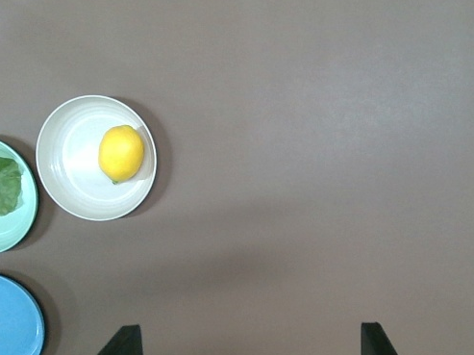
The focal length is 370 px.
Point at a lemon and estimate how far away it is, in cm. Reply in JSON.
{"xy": [122, 147], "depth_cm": 54.4}
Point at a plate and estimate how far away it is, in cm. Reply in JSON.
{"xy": [70, 136], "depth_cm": 60.3}
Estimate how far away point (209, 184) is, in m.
0.606
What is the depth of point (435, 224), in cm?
58.8
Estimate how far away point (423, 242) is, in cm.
59.2
